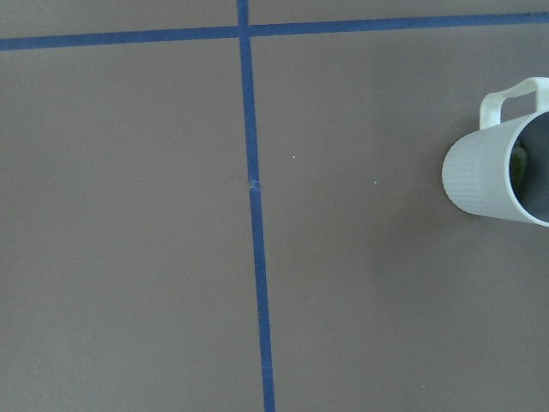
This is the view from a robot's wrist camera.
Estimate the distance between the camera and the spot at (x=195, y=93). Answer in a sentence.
It's 13.7 inches away.
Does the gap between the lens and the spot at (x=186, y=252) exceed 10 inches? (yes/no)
yes
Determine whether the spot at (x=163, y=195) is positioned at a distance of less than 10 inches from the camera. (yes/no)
no
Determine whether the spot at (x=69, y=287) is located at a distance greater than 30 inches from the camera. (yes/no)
no
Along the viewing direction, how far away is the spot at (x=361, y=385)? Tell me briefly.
Depth: 14.5 inches.
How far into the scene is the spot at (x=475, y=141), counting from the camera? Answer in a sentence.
I'd estimate 12.7 inches.
